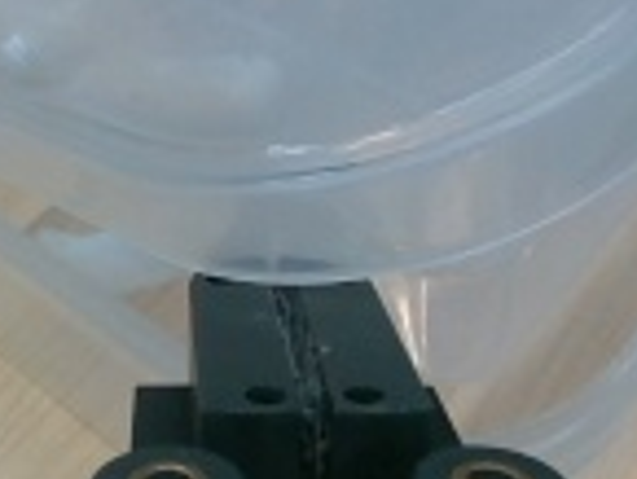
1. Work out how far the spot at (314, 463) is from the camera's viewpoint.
88 mm
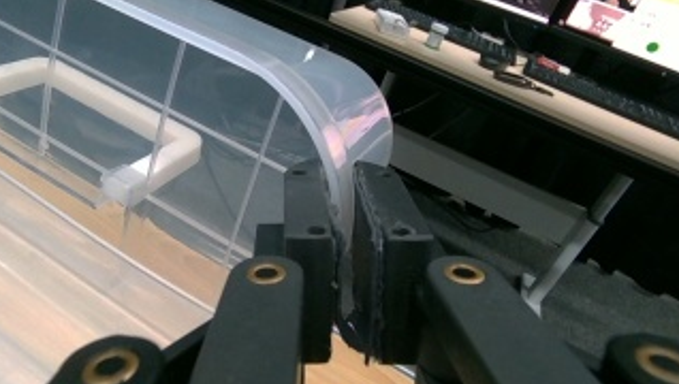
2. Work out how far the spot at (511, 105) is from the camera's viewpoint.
955 mm
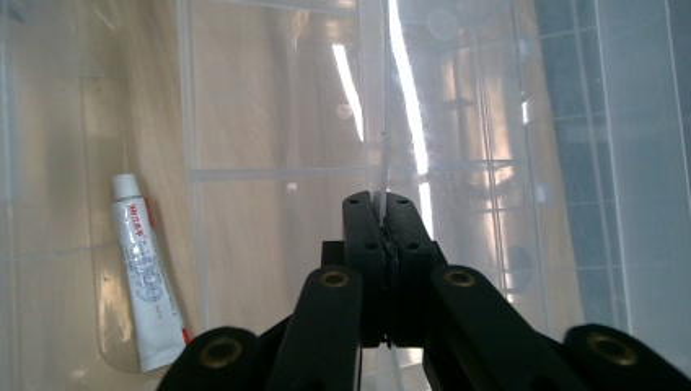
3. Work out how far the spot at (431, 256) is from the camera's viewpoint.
78 mm
